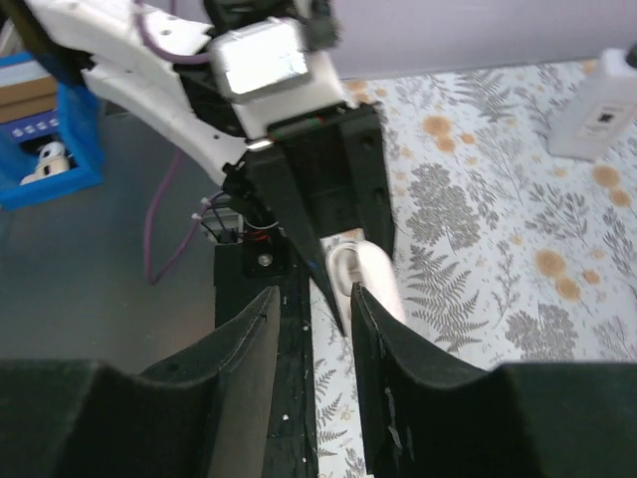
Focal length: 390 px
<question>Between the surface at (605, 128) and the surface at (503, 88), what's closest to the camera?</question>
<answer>The closer one is the surface at (605, 128).</answer>
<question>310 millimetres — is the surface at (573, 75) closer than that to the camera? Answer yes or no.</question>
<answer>No.</answer>
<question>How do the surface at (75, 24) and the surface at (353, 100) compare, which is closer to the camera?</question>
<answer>I'd say the surface at (75, 24).</answer>
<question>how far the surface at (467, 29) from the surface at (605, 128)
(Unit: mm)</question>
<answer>About 295 millimetres, straight-line.</answer>
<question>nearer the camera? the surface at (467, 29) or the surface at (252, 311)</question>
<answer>Looks like the surface at (252, 311).</answer>
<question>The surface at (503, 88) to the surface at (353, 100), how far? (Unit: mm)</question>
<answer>About 262 millimetres, straight-line.</answer>
